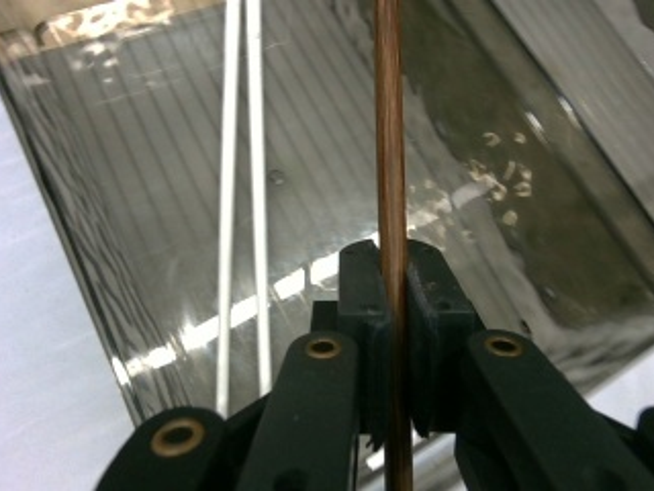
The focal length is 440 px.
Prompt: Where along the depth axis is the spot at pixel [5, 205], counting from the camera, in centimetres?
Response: 19.7 centimetres

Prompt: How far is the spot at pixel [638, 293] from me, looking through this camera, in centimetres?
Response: 14.2 centimetres

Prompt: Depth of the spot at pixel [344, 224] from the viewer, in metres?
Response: 0.210 metres

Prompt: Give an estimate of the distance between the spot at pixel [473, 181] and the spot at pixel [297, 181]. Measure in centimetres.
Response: 8.7 centimetres

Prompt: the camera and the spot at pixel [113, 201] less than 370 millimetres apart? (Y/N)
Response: Y

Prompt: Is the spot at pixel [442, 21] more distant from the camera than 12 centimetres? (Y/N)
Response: Y

